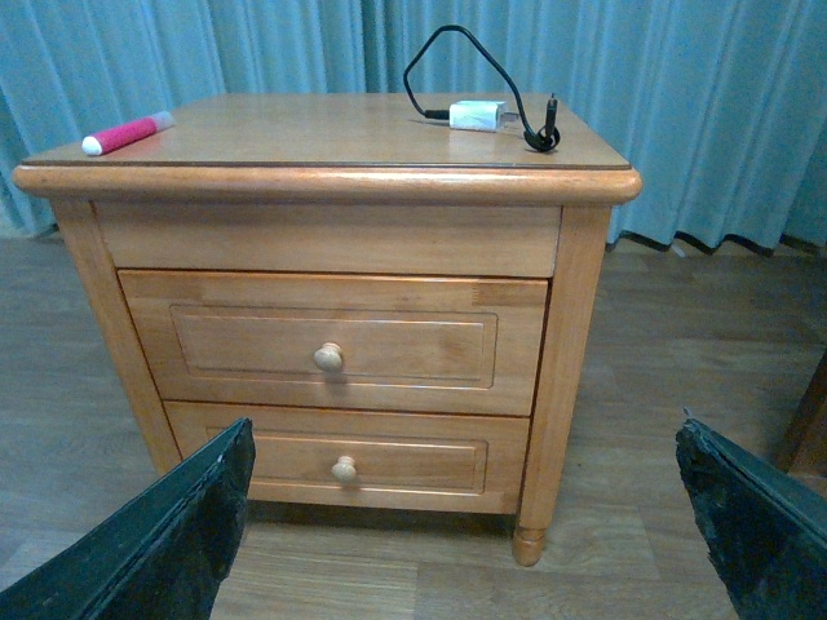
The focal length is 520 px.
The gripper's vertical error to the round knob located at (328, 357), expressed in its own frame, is 19 cm down.
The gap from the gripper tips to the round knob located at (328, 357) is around 36 cm.
